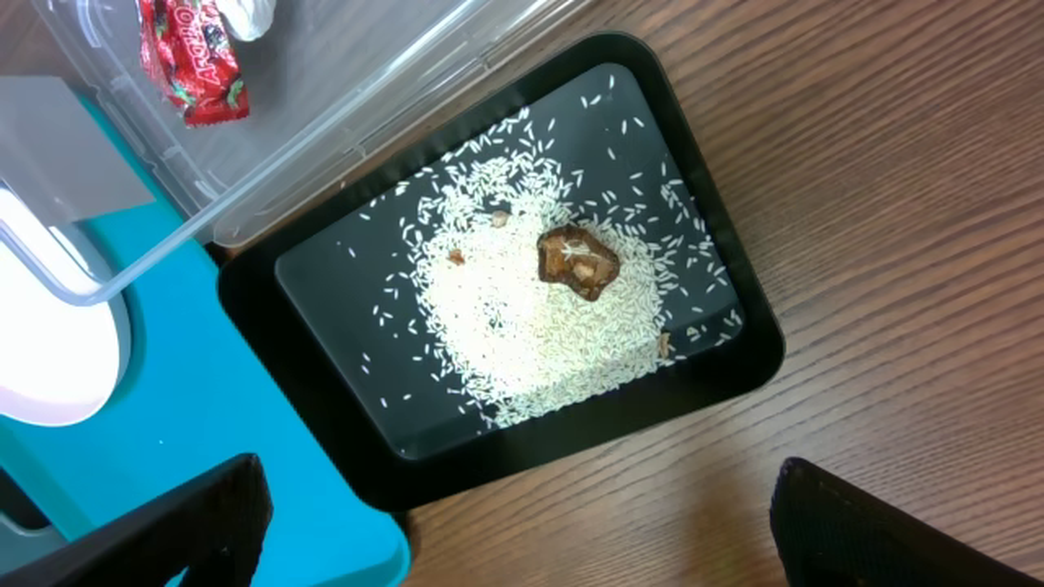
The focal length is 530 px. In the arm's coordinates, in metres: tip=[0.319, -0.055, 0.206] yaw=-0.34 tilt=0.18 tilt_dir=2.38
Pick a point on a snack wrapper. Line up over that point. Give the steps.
Snack wrapper: at (190, 64)
Going straight down, the gripper lands at: (581, 227)
Error right in the image ≈ -0.186 m
Error up in the image ≈ 0.079 m
Image right, in the arm's axes = (cos(yaw), sin(yaw)) = (cos(-0.34), sin(-0.34)) = (0.943, -0.333)
Image up, in the arm's axes = (-sin(yaw), cos(yaw)) = (0.333, 0.943)
Move = error right × image right + error up × image up = -0.186 × (0.943, -0.333) + 0.079 × (0.333, 0.943) = (-0.149, 0.136) m
New position = tip + move = (0.319, -0.055) + (-0.149, 0.136) = (0.170, 0.081) m
Length of the move = √((-0.149)² + 0.136²) = 0.202 m
Already lined up (within 0.02 m)? 0.202 ≥ 0.02, so no
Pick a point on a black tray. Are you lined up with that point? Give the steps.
Black tray: at (400, 478)
Going straight down, the gripper lands at: (581, 227)
Error right in the image ≈ -0.114 m
Error up in the image ≈ -0.178 m
Image right, in the arm's axes = (cos(yaw), sin(yaw)) = (cos(-0.34), sin(-0.34)) = (0.943, -0.333)
Image up, in the arm's axes = (-sin(yaw), cos(yaw)) = (0.333, 0.943)
Move = error right × image right + error up × image up = -0.114 × (0.943, -0.333) + (-0.178) × (0.333, 0.943) = (-0.167, -0.130) m
New position = tip + move = (0.319, -0.055) + (-0.167, -0.130) = (0.152, -0.185) m
Length of the move = √((-0.167)² + (-0.130)²) = 0.212 m
Lined up (within 0.02 m)? 0.212 ≥ 0.02, so no
